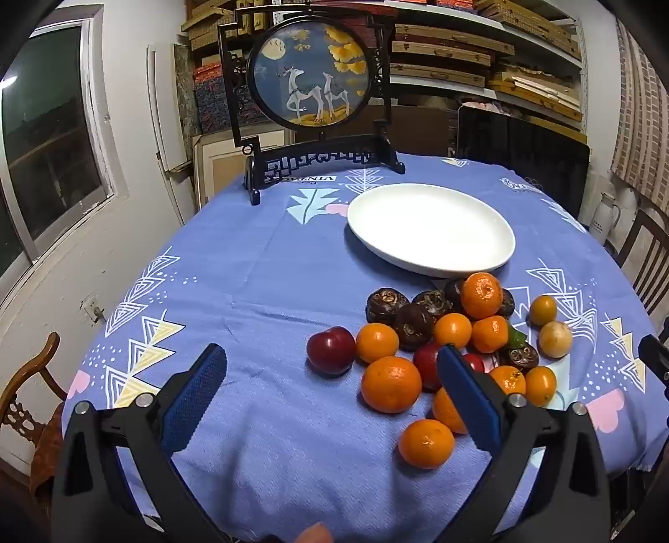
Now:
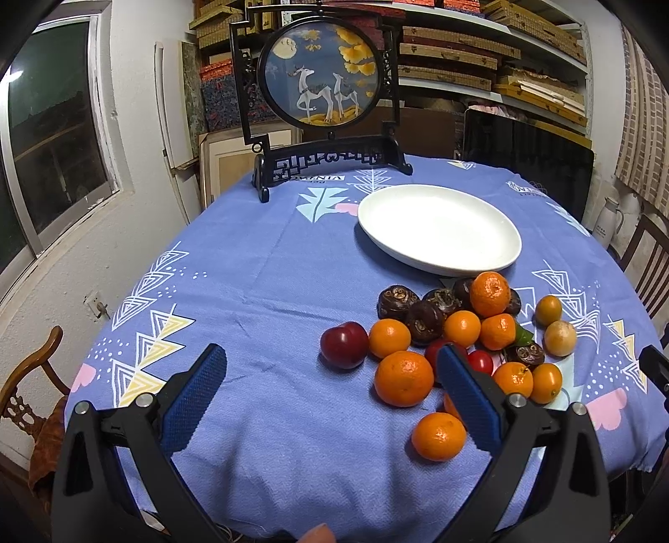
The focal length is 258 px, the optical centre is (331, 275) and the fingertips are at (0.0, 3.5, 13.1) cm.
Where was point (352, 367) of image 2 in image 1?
[339, 372]
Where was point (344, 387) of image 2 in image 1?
[332, 393]
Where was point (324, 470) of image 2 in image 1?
[311, 476]
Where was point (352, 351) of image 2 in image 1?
[338, 356]
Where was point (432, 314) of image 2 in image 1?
[420, 317]
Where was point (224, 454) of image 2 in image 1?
[213, 459]
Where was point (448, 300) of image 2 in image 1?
[438, 303]
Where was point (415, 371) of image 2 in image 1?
[402, 377]
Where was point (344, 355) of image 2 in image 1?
[331, 360]
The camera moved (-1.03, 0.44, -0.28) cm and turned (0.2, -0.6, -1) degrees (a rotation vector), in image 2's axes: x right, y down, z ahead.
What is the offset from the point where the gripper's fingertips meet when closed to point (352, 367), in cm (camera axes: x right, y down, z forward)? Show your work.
In image 1: (339, 372)
Lens distortion: too large to triangulate
Depth ~ 20.3 cm
Right of the camera ~ 1.8 cm
Down from the camera ~ 7.6 cm
Offset = (right, down, depth) - fingertips = (1.8, 7.6, 20.3) - (0.0, 3.5, 13.1) = (1.8, 4.1, 7.2) cm
Between the fingers? no
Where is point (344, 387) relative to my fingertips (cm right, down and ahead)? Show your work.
In image 1: (332, 393)
Lens distortion: too large to triangulate
Depth ~ 19.9 cm
Right of the camera ~ 1.1 cm
Down from the camera ~ 9.4 cm
Offset = (right, down, depth) - fingertips = (1.1, 9.4, 19.9) - (0.0, 3.5, 13.1) = (1.1, 5.9, 6.8) cm
Between the fingers? no
